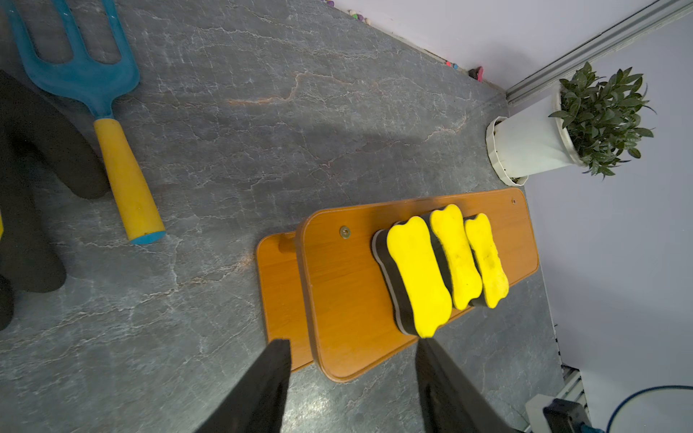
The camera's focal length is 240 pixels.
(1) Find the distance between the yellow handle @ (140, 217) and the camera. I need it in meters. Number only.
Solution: 0.198
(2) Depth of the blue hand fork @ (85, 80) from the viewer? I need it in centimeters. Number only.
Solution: 20.5
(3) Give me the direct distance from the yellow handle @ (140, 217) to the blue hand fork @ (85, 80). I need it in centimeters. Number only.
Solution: 12.1
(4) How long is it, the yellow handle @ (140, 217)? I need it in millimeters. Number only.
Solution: 103
